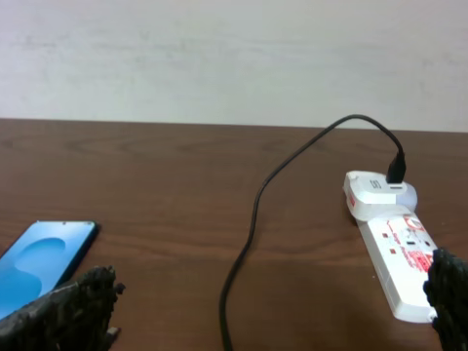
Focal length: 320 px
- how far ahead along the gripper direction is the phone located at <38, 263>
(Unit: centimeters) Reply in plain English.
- The remaining forward travel before the fingers are even with the phone located at <38, 263> is 16.3 centimeters.
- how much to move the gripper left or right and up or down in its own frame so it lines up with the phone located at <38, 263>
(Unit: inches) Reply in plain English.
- In the end effector's frame, pointing the fingers straight at the phone located at <38, 263> calls for a shift of 8.3 inches to the left and 5.2 inches down.
